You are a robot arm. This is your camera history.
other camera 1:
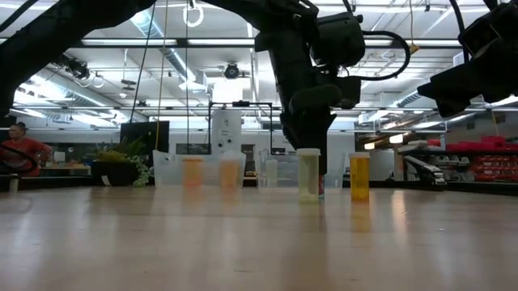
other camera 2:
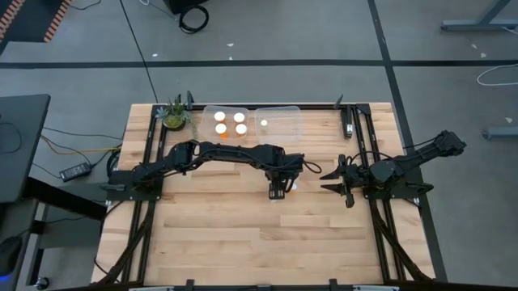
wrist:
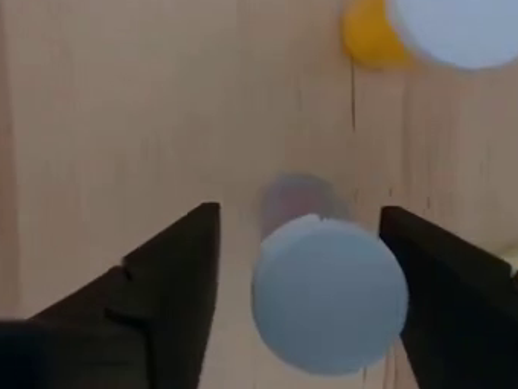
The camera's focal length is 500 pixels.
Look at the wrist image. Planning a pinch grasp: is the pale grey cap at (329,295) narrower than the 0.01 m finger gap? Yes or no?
no
